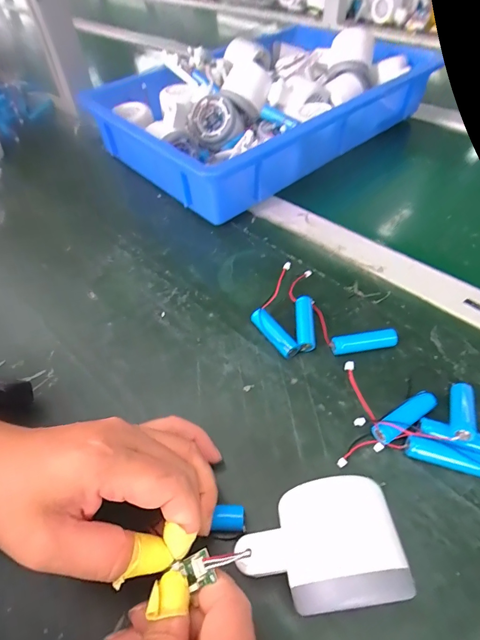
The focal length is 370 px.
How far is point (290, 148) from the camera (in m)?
0.460
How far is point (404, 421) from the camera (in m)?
0.250
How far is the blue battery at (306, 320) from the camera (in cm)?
31.5
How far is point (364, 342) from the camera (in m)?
0.294
